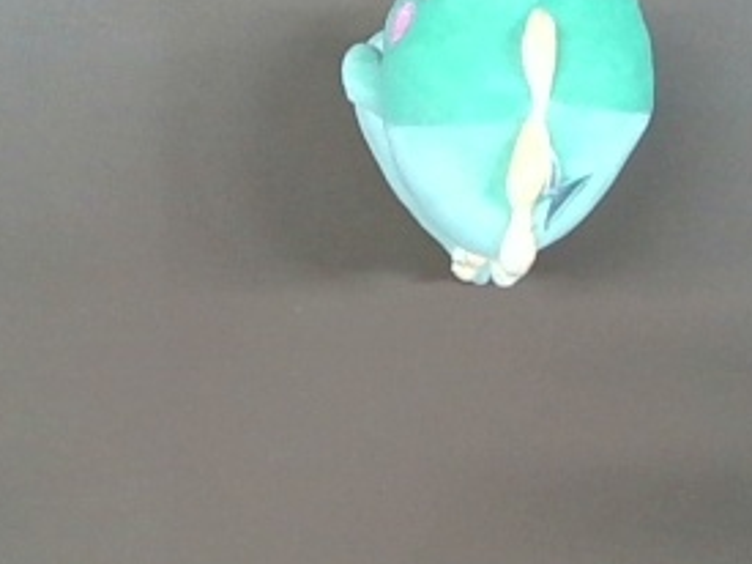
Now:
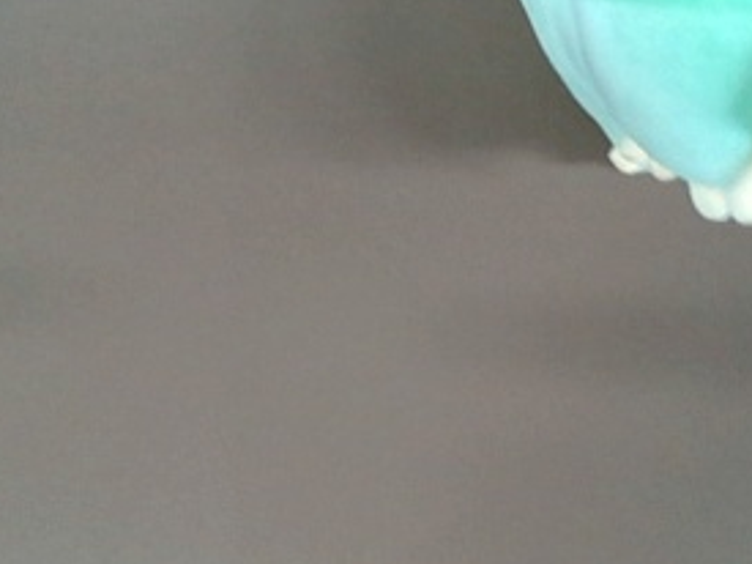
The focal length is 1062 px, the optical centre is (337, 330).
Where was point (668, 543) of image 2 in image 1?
out of view
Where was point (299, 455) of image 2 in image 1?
[223, 540]
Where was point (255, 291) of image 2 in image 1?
[183, 396]
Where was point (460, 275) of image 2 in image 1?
[347, 375]
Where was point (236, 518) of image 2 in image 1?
out of view
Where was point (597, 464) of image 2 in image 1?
[473, 534]
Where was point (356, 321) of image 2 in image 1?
[266, 418]
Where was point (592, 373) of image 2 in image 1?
[460, 454]
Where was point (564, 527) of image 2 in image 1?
out of view
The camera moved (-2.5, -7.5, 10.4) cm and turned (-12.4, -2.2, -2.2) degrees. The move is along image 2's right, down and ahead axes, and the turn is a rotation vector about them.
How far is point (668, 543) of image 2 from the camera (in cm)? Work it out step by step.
In image 1: out of view, so can't triangulate
Depth ≈ 51.4 cm
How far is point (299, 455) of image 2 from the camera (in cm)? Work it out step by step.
In image 1: (223, 540)
Lens distortion: small
Without the rotation = (223, 540) rotated by (12.4, 2.2, 2.2) degrees = (263, 304)
Disparity in y = 304 - 455 = -151 px
Pixels from centre = 304 - 330 = -26 px
Depth = (focal length · move down - pixels from centre · move ahead) / disparity = (1062 · (-7.5) - (-26) · 10.4) / (-151) = (-7965 - (-270.4)) / (-151) = -7694.6 / (-151) = 51.0 cm
